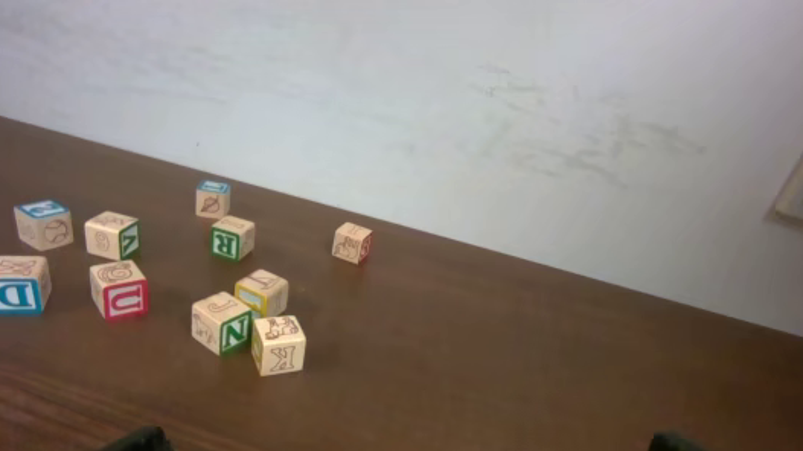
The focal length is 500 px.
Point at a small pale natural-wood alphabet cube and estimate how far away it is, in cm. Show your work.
Position in the image: (19, 276)
Opposite edges: (18, 256), (18, 314)
Size in the image = 314 − 256 = 58 px
Physical size ≈ 4.1 cm
Depth = focal length × physical size ÷ size in the image = 500 × 4.1 ÷ 58 = 35.3 cm
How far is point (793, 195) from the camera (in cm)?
54.9
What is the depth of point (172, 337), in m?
0.36
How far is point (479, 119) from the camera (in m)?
0.57
